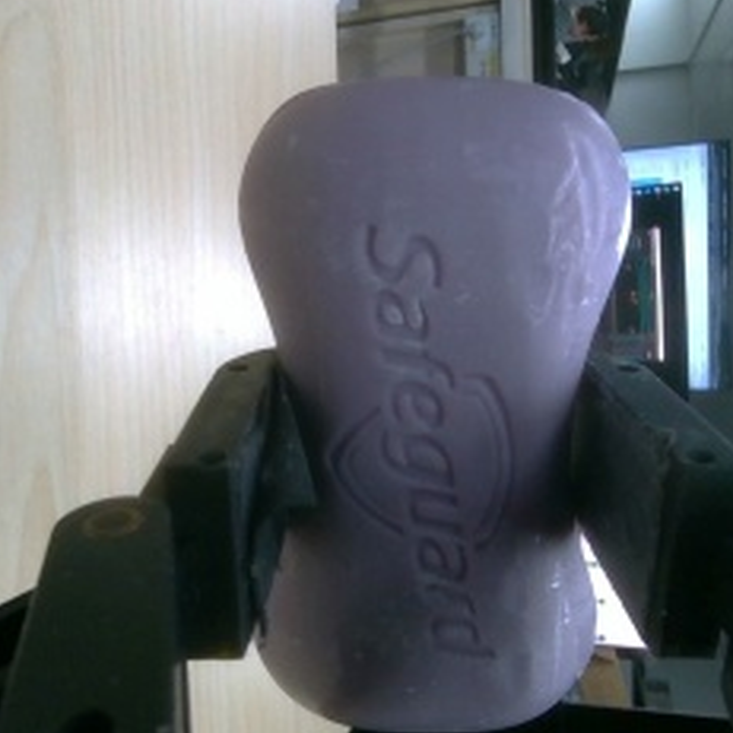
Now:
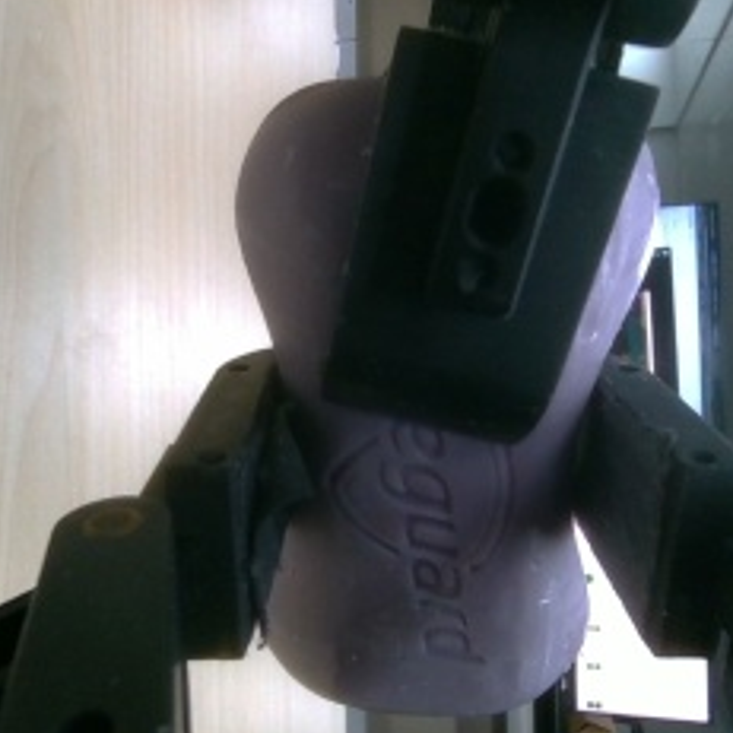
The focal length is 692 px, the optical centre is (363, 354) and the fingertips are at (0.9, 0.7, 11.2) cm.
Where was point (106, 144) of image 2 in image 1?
[86, 20]
